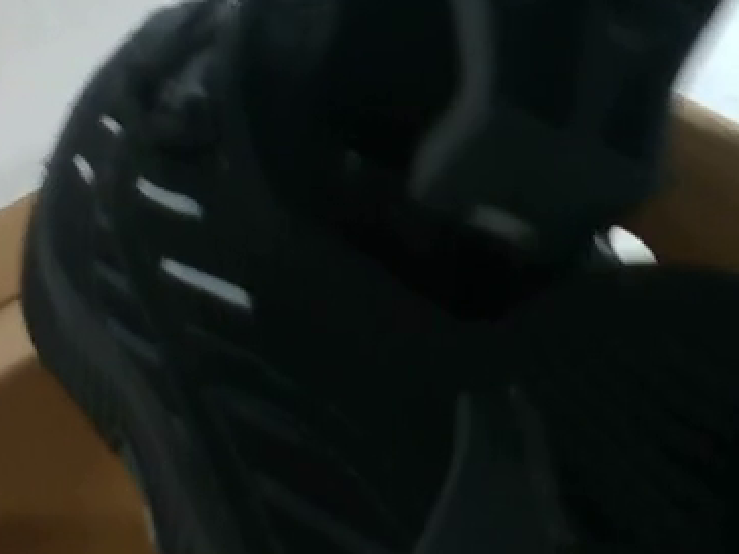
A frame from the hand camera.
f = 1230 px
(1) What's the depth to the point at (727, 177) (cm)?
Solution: approx. 42.9 cm
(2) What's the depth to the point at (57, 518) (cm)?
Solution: approx. 42.8 cm
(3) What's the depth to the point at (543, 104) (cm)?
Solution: approx. 13.1 cm
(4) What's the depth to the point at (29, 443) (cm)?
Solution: approx. 40.7 cm
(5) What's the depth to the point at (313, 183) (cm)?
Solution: approx. 19.0 cm
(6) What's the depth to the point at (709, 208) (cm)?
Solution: approx. 44.5 cm
